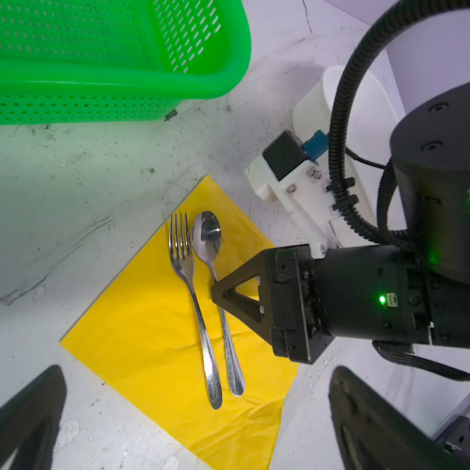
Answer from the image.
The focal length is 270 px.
### If I push the yellow napkin at (x=135, y=337) from its left side, will it move away from the centre or toward the centre of the photo?
(A) toward the centre
(B) away from the centre
A

### In a left-right mirrored copy of this photo, which side shows the yellow napkin at (x=135, y=337), right or left?
(A) left
(B) right
B

